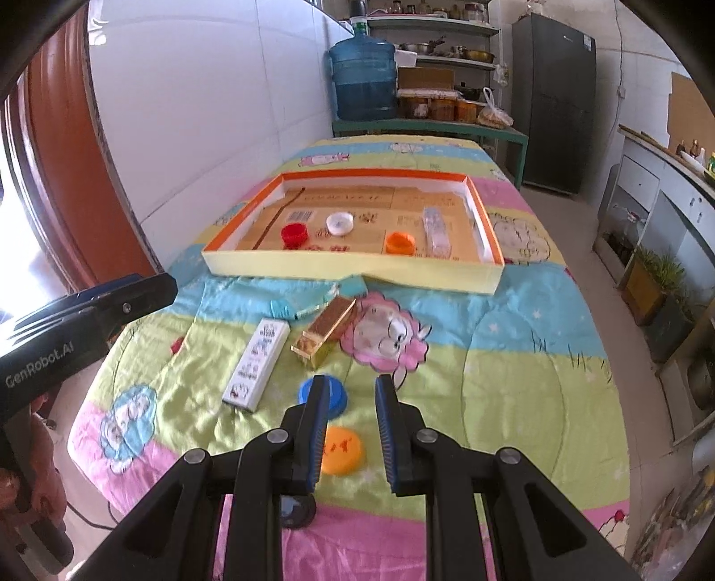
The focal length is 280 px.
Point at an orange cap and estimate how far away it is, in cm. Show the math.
Pixel: (400, 242)
Opposite edges: (384, 241), (414, 244)
Apparent size = sqrt((414 - 384)^2 + (244 - 241)^2) = 30 px
Physical size ≈ 3.2 cm
Distance from the camera = focal length * physical size / apparent size = 280 * 3.2 / 30 = 29.9 cm
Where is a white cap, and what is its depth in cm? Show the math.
Pixel: (340, 222)
Opposite edges: (325, 224), (353, 224)
Apparent size = 353 - 325 = 28 px
Physical size ≈ 3.3 cm
Distance from the camera = focal length * physical size / apparent size = 280 * 3.3 / 28 = 33.0 cm
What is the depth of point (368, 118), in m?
0.916
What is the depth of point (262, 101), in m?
0.456
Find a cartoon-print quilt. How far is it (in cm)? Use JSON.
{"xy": [514, 358], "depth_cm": 18.4}
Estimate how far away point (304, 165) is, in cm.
53.8
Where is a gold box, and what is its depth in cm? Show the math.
Pixel: (324, 331)
Opposite edges: (316, 317), (340, 338)
Apparent size = sqrt((340 - 316)^2 + (338 - 317)^2) = 32 px
Physical size ≈ 2.4 cm
Distance from the camera = focal length * physical size / apparent size = 280 * 2.4 / 32 = 21.0 cm
